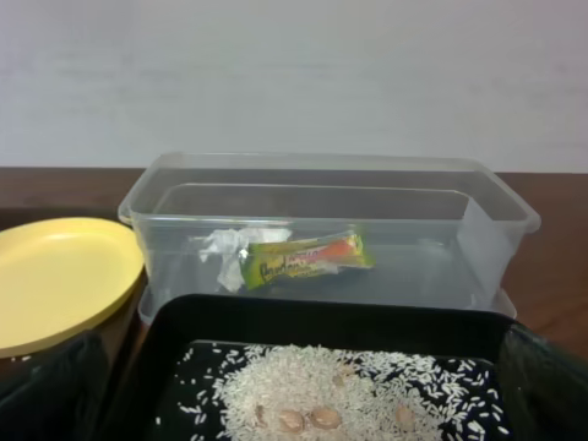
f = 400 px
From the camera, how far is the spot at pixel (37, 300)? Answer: approximately 34.8 cm
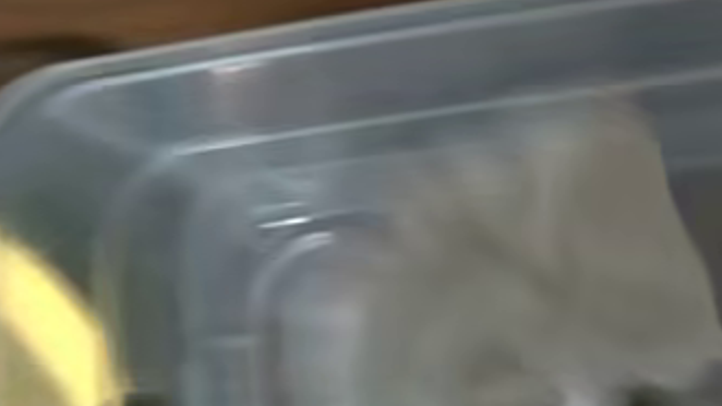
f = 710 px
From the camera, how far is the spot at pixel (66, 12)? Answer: approximately 23.8 cm
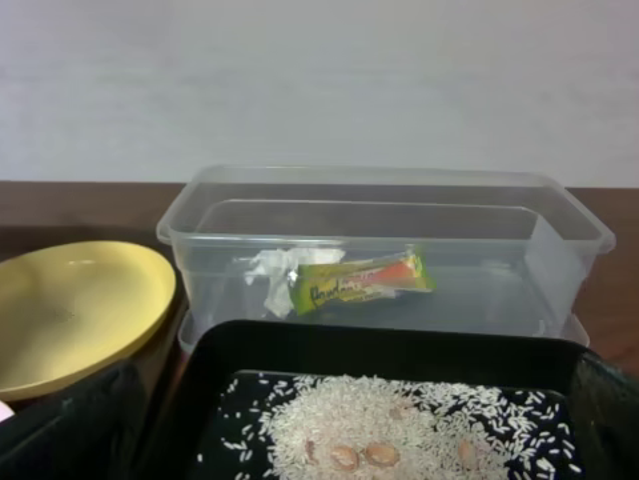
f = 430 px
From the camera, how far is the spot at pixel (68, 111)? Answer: approximately 58.2 cm
